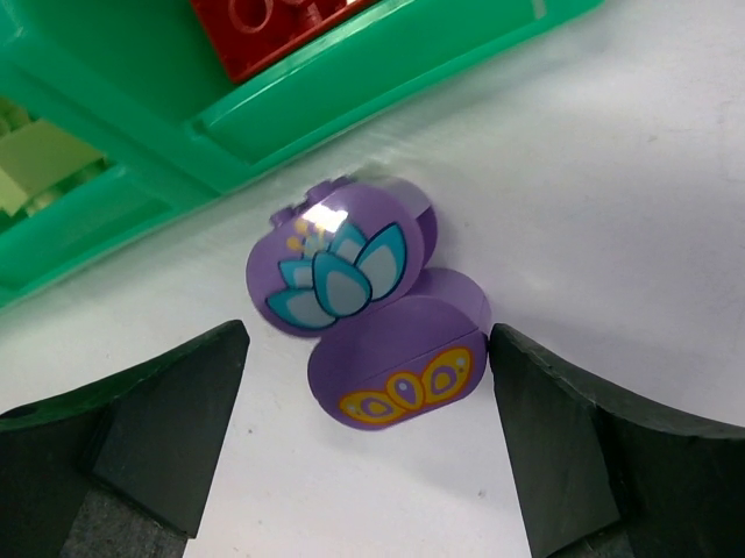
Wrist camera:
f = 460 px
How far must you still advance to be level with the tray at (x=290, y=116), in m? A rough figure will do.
~0.03 m.
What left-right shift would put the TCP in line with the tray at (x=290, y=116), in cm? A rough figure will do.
Left by 2 cm.
